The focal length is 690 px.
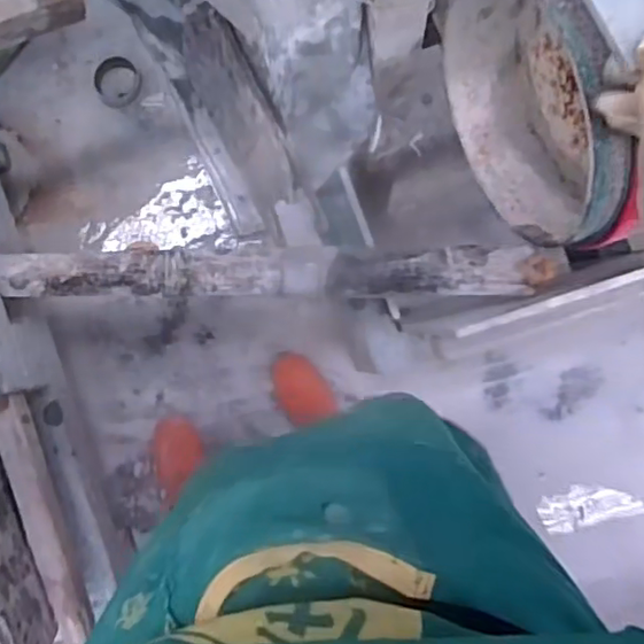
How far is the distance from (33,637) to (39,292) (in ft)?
1.43

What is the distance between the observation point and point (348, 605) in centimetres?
31.6

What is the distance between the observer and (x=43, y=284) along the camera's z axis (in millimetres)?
922

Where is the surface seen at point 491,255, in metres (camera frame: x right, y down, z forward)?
(0.195, -0.086, 0.890)

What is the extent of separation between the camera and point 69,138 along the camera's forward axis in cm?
121.9

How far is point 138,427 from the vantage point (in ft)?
3.98

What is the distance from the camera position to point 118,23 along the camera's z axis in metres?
1.21

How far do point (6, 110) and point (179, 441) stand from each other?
2.273 feet

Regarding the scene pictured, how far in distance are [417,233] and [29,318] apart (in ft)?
2.15

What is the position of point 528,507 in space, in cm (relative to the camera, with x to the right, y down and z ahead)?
(32.2, 30.1, 124.9)

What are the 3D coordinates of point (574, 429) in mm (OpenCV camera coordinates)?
(408, 175, 1286)

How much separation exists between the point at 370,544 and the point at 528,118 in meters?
0.57

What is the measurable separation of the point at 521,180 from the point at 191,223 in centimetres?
64.8

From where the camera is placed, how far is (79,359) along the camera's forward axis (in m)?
1.20

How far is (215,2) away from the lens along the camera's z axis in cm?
97.5

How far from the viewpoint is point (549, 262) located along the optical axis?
34.92 inches

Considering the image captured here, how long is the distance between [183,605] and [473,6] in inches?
24.53

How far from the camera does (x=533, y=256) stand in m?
0.89
